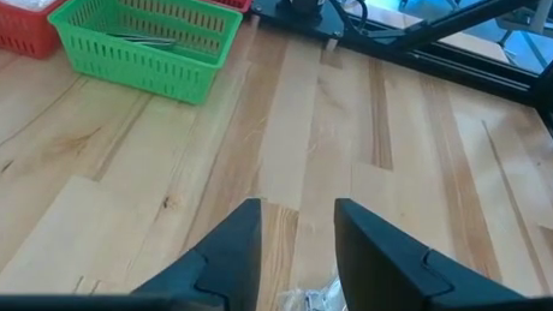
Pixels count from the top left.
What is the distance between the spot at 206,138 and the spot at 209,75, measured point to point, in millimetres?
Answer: About 57 mm
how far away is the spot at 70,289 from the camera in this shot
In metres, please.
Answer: About 0.234 m
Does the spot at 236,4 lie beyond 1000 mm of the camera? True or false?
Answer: False
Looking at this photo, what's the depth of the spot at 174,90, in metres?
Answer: About 0.361 m
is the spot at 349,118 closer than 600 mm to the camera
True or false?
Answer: True
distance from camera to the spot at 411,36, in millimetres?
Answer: About 511 mm
